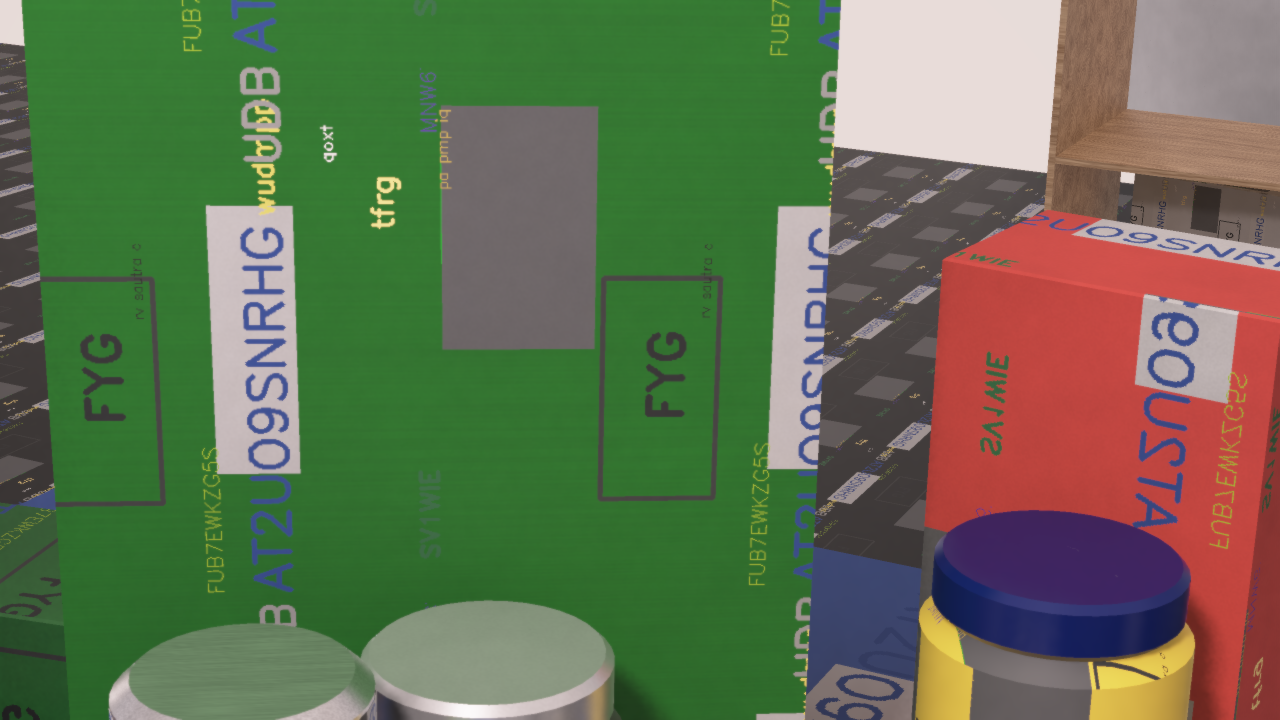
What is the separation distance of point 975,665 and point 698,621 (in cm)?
6.8

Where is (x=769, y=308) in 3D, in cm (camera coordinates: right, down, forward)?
(3.0, -1.2, 50.9)

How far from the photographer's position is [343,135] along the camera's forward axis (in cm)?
48.8

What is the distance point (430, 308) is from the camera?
1.648 ft

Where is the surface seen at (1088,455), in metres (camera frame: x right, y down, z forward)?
(0.124, 0.026, 0.600)

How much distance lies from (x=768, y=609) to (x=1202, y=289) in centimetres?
15.3

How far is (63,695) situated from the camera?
2.026 feet

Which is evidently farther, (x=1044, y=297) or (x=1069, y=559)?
(x=1044, y=297)

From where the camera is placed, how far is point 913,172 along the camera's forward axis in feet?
16.68

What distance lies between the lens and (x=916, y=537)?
2990 millimetres

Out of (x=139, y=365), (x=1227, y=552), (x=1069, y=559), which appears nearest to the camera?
(x=139, y=365)

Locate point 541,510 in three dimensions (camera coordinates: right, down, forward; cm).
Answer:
(-2.4, 3.6, 52.0)

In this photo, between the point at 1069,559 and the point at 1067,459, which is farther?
the point at 1067,459

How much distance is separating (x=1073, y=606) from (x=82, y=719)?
24.2 centimetres

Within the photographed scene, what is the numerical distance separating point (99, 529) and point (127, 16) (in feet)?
0.40

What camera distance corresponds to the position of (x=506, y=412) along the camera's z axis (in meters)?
0.51

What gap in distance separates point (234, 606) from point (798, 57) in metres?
0.19

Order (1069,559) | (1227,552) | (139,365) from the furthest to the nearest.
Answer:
(1227,552), (1069,559), (139,365)

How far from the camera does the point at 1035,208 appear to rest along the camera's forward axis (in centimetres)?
478.0

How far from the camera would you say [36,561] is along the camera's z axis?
65.0 centimetres

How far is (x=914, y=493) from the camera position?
314.6cm

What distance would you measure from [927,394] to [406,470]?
3.10 m
